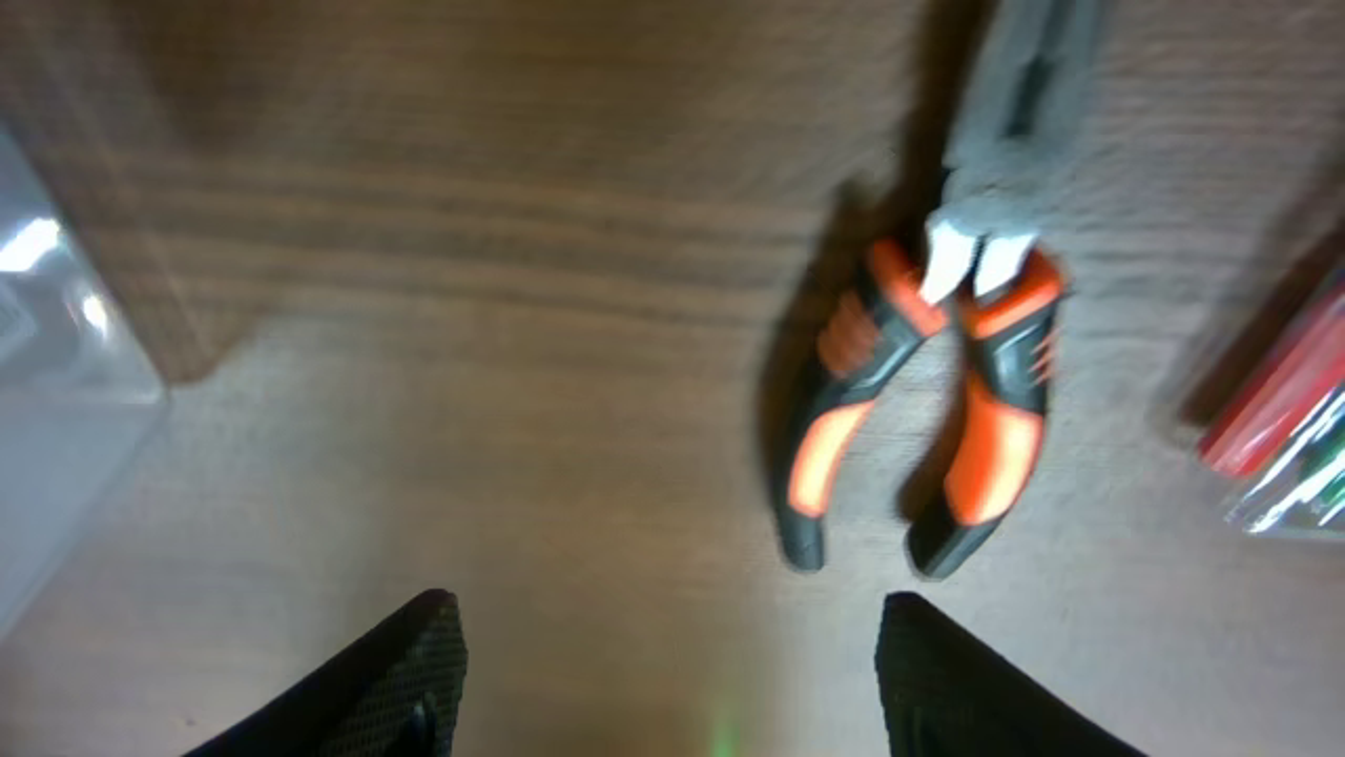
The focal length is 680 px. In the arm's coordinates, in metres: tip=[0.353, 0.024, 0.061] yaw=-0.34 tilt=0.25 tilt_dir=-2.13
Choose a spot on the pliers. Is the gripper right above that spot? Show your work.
Pliers: at (988, 270)
Spot straight below the gripper: (686, 334)
Offset right in the image: about 0.053 m
Offset up in the image: about 0.028 m
Image right, in the arm's axes = (cos(yaw), sin(yaw)) = (cos(-0.34), sin(-0.34)) = (0.943, -0.333)
Image up, in the arm's axes = (-sin(yaw), cos(yaw)) = (0.333, 0.943)
Move = offset right * image right + offset up * image up = 0.053 * (0.943, -0.333) + 0.028 * (0.333, 0.943) = (0.059, 0.009) m
Target = tip + move = (0.353, 0.024) + (0.059, 0.009) = (0.412, 0.033) m
Distance to move = sqrt(0.059^2 + 0.009^2) = 0.060 m
Lined up (within 0.02 m)? 0.060 >= 0.02, so no
